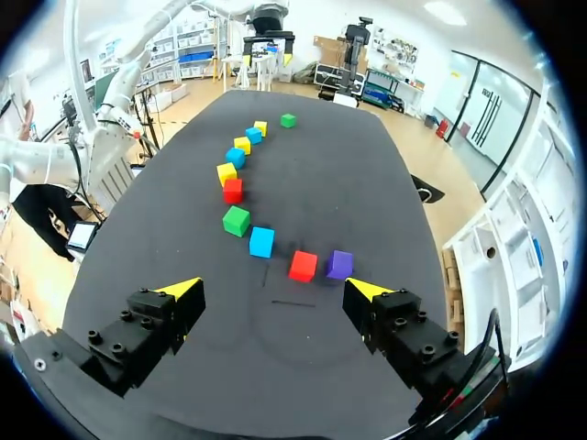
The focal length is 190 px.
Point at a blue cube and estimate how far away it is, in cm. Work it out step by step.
Pixel: (261, 237)
Endpoints: (258, 255), (264, 228)
Span in pixels = √((264 − 258)² + (255 − 228)²) = 28 px
Actual span ≈ 3.8 cm
Depth = focal length × actual span / span in pixels = 190 × 3.8 / 28 = 25.8 cm
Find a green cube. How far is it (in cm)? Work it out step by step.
Pixel: (237, 219)
Endpoints: (230, 233), (242, 209)
Span in pixels = √((242 − 230)² + (233 − 209)²) = 27 px
Actual span ≈ 4.0 cm
Depth = focal length × actual span / span in pixels = 190 × 4.0 / 27 = 28.1 cm
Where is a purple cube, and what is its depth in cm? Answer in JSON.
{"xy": [339, 269], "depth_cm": 24.0}
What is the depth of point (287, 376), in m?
0.171
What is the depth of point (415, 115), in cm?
312.9
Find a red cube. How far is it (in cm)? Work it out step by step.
Pixel: (304, 263)
Endpoints: (292, 264), (315, 270)
Span in pixels = √((315 − 292)² + (270 − 264)²) = 24 px
Actual span ≈ 3.0 cm
Depth = focal length × actual span / span in pixels = 190 × 3.0 / 24 = 23.8 cm
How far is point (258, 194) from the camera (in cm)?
34.6
